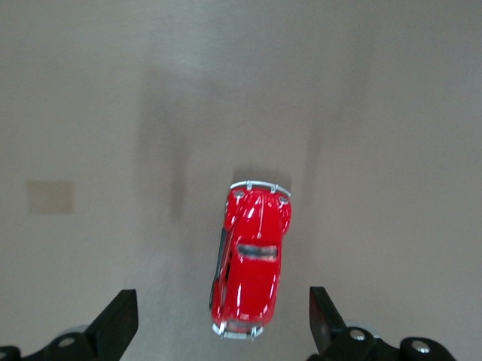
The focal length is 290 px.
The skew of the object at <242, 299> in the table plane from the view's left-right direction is 80 deg.
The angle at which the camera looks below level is 81 deg.
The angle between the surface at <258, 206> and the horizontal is 24 deg.
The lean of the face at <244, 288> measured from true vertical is 88 deg.
